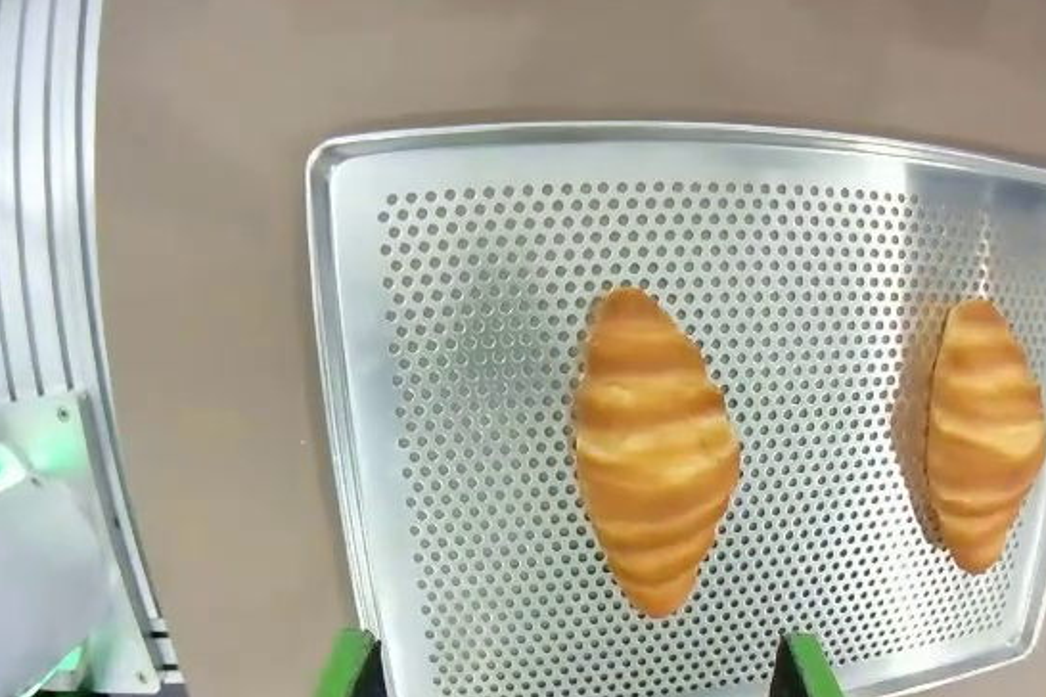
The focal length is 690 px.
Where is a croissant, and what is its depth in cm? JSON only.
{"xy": [656, 433], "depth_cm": 26.7}
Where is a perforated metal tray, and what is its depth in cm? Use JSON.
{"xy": [813, 255], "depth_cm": 29.9}
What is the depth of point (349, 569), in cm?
31.5
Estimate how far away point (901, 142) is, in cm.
27.9
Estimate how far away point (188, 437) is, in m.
0.286
